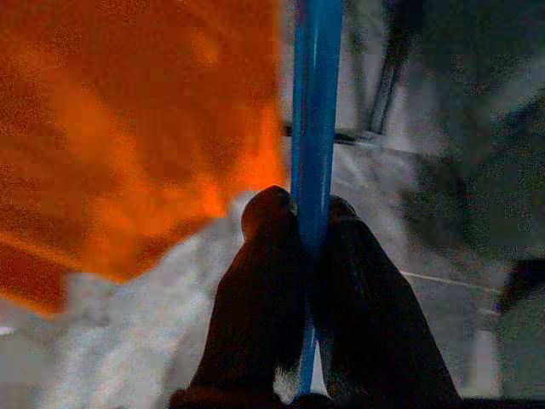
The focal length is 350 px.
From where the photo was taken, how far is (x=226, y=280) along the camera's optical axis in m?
0.06

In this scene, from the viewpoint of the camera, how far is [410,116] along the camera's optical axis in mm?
827

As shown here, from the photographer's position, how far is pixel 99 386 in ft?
2.16

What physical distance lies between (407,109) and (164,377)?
782 millimetres

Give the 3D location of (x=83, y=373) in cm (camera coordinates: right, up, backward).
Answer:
(-36.9, -33.8, -66.9)

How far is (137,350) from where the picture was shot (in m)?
0.68

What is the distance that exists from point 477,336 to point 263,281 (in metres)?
0.73

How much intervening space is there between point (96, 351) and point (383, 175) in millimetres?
701

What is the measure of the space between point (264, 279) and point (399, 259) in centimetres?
68.9

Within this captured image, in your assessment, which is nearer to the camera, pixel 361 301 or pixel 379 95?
pixel 361 301

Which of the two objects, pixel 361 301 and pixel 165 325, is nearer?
pixel 361 301

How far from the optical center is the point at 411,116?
2.708ft

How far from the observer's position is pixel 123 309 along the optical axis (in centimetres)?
70.9

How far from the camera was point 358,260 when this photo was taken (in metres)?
0.07

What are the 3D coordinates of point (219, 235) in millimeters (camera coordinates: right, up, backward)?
(-117, -76, -749)

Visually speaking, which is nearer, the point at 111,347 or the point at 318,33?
the point at 318,33

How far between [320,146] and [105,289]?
0.78 m

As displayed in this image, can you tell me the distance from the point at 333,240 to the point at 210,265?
0.68m

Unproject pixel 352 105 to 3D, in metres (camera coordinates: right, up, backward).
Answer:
(0.190, 0.229, -0.831)

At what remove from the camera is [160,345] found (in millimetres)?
674

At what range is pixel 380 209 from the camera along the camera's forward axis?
0.74 metres
